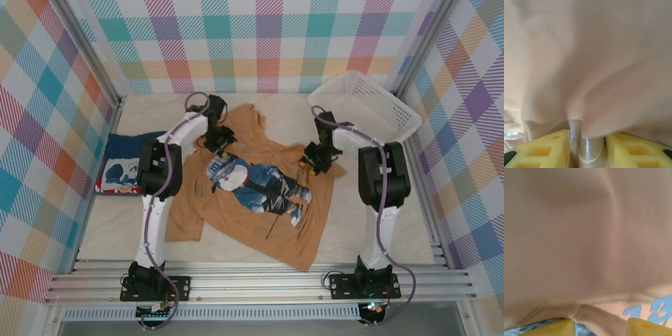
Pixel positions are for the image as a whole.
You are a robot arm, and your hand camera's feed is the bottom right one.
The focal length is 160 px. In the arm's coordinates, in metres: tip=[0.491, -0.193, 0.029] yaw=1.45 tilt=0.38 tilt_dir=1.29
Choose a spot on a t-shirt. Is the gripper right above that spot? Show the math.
T-shirt: pixel (594, 229)
Where the gripper would land: (597, 318)
Offset right in the image ≈ -0.001 m
Offset up in the image ≈ 0.056 m
Image right, in the arm's axes = (cos(yaw), sin(yaw)) = (cos(1.45), sin(1.45)) = (0.121, 0.993)
Image up, in the arm's axes = (-sin(yaw), cos(yaw)) = (-0.993, 0.121)
Move = offset right * image right + offset up * image up = -0.001 * (0.121, 0.993) + 0.056 * (-0.993, 0.121) = (-0.056, 0.006) m
Target = tip + move = (0.491, -0.193) + (-0.056, 0.006) = (0.435, -0.187) m
Length of the move = sqrt((-0.056)^2 + 0.006^2) = 0.056 m
Lined up (within 0.02 m)? 0.056 >= 0.02, so no
